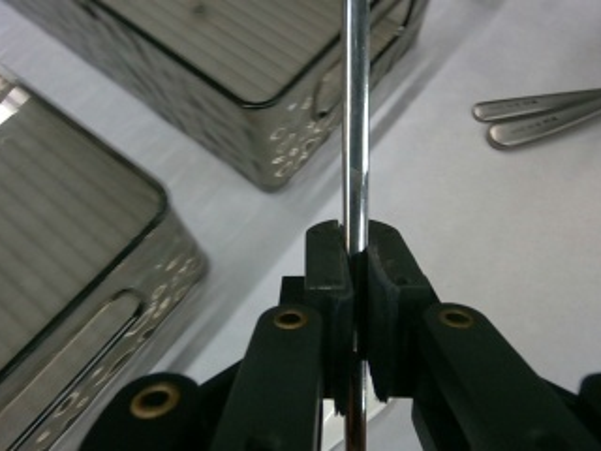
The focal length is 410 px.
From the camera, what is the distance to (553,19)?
0.268m

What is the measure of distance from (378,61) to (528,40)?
12.0cm

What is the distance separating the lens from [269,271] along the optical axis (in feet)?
0.687

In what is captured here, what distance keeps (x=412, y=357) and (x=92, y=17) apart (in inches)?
8.13

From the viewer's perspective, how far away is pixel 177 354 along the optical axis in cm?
19.5

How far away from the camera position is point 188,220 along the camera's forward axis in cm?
22.1

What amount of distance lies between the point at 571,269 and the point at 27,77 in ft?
1.100

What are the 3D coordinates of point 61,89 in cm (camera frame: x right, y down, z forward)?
(-14.7, -8.4, 25.4)

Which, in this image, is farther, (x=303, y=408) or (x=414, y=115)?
(x=414, y=115)

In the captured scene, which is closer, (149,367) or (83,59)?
(149,367)

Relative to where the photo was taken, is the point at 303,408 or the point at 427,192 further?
the point at 427,192

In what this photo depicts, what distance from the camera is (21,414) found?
0.468 feet

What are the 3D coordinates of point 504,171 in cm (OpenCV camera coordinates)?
(11.6, -3.0, 22.7)

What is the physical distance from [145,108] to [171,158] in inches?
1.56

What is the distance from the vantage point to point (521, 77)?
251mm

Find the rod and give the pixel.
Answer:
(354, 121)

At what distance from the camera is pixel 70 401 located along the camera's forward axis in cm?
16.7

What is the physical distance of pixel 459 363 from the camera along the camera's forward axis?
58 millimetres
